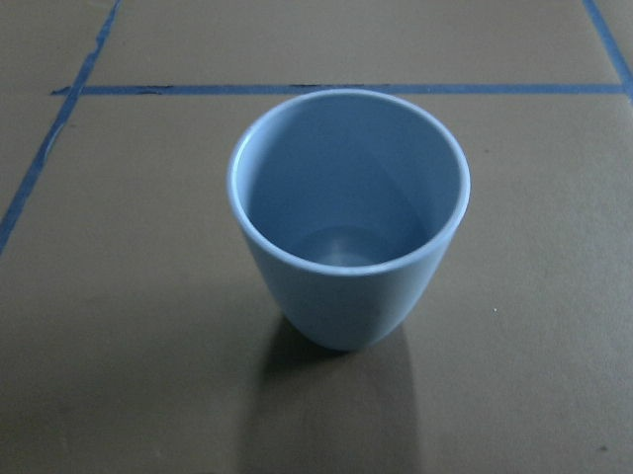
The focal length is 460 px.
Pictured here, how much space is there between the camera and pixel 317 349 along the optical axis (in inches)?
8.85

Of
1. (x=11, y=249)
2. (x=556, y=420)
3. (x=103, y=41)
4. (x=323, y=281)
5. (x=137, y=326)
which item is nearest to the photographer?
(x=323, y=281)

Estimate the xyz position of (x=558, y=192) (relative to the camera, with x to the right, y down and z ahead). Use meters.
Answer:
(0.143, -0.026, 0.272)

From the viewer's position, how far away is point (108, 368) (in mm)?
224

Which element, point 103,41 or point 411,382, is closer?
point 411,382

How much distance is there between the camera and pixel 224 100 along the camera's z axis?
1.077 feet

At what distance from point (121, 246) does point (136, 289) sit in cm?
3.2

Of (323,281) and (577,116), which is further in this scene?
(577,116)

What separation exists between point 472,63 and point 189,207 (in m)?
0.231

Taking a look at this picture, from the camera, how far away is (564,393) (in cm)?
21.0

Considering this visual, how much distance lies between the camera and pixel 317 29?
1.216 ft

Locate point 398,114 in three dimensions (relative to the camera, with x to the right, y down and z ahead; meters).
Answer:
(0.030, -0.045, 0.169)

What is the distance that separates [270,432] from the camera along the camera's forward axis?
0.205 m

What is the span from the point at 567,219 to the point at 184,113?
0.256m

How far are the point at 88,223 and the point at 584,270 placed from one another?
281 millimetres

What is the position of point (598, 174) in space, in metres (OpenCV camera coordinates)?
(0.171, -0.037, 0.278)

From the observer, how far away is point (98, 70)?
1.158 feet

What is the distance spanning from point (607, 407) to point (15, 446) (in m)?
0.268

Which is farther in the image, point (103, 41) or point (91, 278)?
point (103, 41)

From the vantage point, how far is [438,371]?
21.7cm

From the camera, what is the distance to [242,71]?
34.5 centimetres

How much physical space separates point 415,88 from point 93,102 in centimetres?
23.3

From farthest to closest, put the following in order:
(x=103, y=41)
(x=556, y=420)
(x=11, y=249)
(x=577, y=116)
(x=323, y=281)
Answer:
1. (x=103, y=41)
2. (x=577, y=116)
3. (x=11, y=249)
4. (x=556, y=420)
5. (x=323, y=281)
